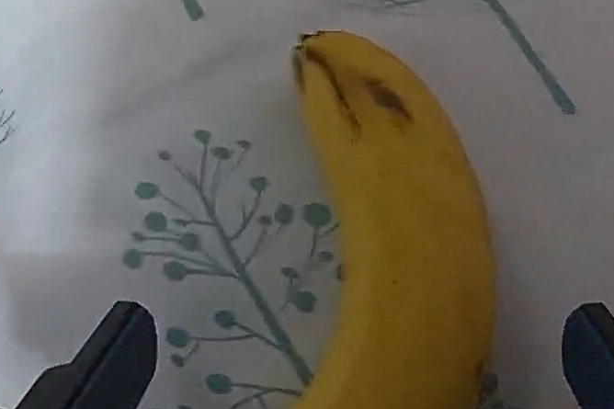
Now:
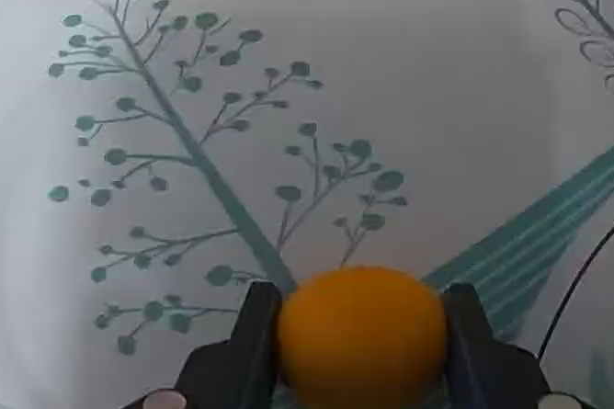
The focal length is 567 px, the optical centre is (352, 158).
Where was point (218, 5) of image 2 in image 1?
[329, 193]
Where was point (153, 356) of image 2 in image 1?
out of view
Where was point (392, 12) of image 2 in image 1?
[524, 215]
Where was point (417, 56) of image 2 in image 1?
[547, 275]
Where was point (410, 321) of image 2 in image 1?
out of view
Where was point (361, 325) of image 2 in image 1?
out of view
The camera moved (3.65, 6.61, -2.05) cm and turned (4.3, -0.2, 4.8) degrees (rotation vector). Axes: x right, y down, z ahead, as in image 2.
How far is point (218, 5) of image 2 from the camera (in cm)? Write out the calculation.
Match in image 1: (329, 193)
Lens distortion: too large to triangulate
Depth ≈ 16.3 cm
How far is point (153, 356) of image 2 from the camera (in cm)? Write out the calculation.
Match in image 1: out of view, so can't triangulate
Depth ≈ 12.2 cm
